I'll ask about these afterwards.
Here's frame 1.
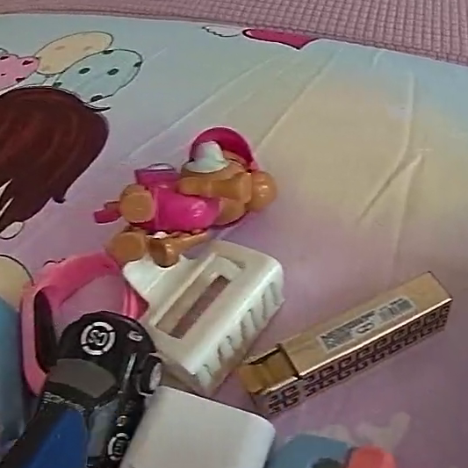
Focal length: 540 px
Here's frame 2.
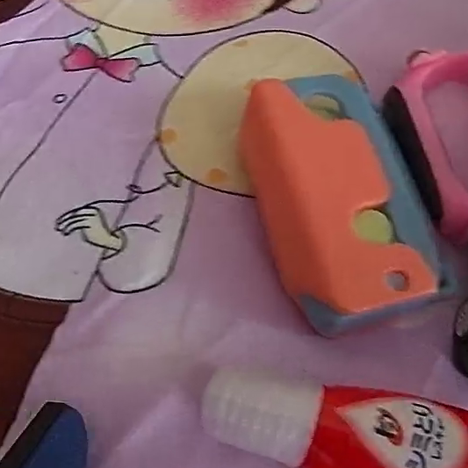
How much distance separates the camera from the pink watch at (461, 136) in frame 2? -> approximately 0.168 meters
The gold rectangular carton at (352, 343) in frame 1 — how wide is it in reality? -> approximately 0.021 meters
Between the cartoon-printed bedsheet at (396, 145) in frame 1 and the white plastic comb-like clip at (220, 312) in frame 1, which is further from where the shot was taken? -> the cartoon-printed bedsheet
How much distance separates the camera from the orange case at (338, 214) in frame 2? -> approximately 0.129 meters
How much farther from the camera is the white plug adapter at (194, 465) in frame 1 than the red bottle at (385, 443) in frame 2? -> 0.044 meters
